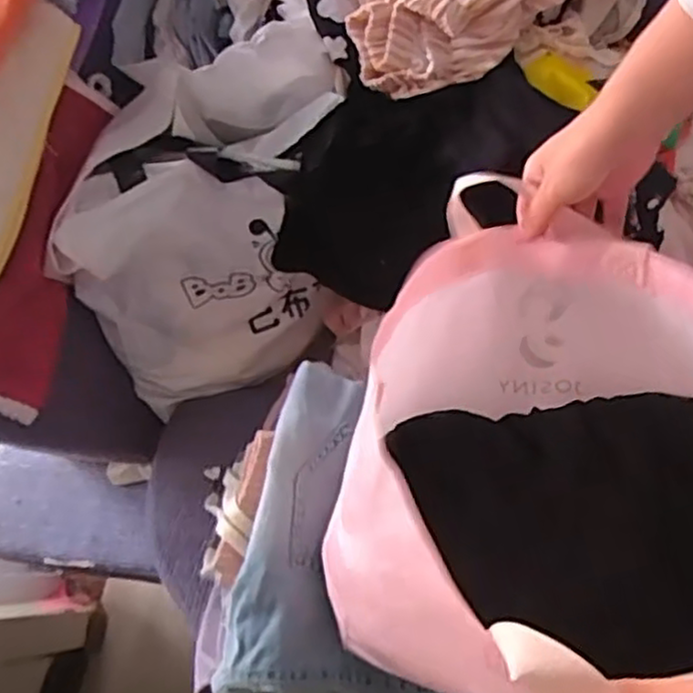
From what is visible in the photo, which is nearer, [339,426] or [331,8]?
[339,426]

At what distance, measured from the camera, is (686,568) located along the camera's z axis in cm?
47.0

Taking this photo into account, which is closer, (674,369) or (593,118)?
(593,118)

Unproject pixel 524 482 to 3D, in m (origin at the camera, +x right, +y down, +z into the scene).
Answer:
(0.130, 0.092, 0.516)

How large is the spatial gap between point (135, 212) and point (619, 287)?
0.44 metres

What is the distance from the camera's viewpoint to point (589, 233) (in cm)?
48.1

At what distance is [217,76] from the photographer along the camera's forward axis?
2.281 ft

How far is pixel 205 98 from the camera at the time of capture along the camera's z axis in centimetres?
71.1

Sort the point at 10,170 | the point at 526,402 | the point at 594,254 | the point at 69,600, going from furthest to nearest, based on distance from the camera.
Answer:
the point at 69,600, the point at 10,170, the point at 526,402, the point at 594,254

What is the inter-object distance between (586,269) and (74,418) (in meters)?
0.55

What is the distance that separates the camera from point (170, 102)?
73.2 centimetres

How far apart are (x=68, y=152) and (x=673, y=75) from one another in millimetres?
571

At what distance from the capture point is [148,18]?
2.651 feet

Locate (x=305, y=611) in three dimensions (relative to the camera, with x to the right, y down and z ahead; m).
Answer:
(-0.024, 0.185, 0.567)

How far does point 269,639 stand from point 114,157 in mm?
455

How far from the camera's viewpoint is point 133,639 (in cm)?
127.0

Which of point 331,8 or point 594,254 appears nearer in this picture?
point 594,254

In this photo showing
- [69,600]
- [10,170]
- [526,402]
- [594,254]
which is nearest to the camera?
[594,254]

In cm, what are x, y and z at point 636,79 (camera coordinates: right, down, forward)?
(18.0, -16.6, 40.0)

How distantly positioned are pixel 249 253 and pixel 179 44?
0.853 feet

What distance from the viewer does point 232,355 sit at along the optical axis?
804mm

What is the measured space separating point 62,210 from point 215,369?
0.757 ft

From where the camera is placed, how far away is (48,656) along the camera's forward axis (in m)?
1.15
